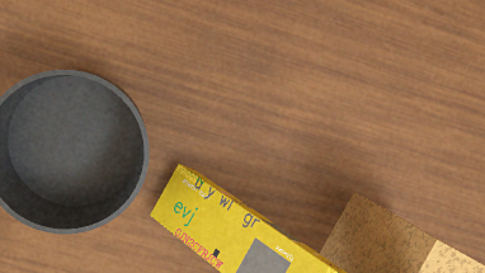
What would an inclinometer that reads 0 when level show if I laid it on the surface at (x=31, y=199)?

89 degrees

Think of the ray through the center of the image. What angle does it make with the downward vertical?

11 degrees

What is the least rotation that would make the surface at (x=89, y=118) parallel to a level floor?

0 degrees

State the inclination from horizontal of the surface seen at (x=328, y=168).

0 degrees

